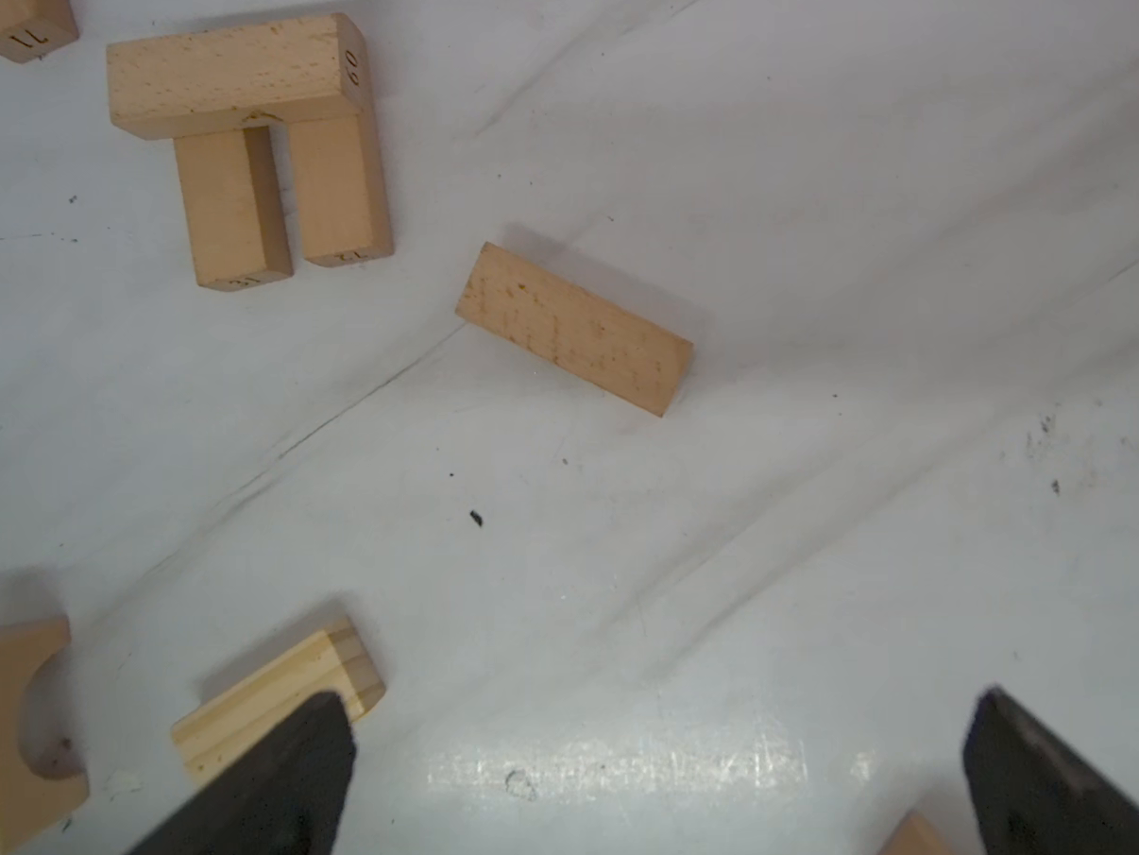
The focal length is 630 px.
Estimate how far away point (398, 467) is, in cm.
21.8
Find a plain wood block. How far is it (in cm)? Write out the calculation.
Position in the image: (276, 72)
Edges: (109, 93), (367, 61)
Span in pixels = √((367 − 109)² + (93 − 61)²) = 260 px
True span ≈ 7.8 cm
Distance = focal length × true span / span in pixels = 630 × 7.8 / 260 = 18.9 cm
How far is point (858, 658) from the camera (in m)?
0.208
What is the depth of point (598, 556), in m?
0.213
